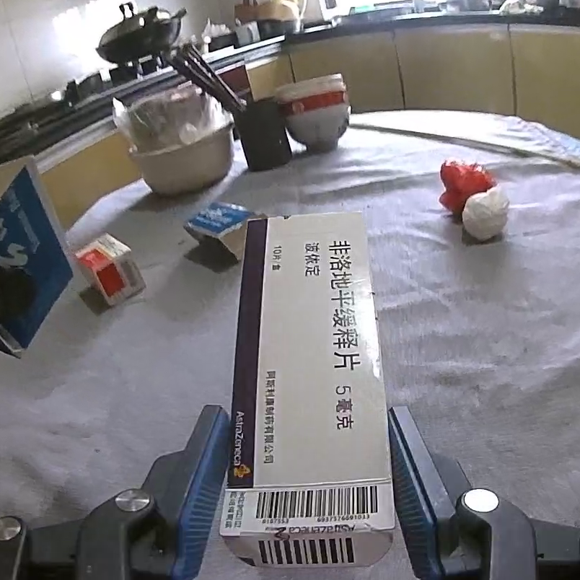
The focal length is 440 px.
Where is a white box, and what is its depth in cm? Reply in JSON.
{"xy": [311, 476], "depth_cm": 10.6}
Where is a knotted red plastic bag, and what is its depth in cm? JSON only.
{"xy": [463, 179], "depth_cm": 40.5}
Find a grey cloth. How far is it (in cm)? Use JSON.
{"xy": [555, 356], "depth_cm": 25.3}
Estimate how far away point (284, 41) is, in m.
1.544
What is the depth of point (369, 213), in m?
0.470
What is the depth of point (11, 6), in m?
0.973
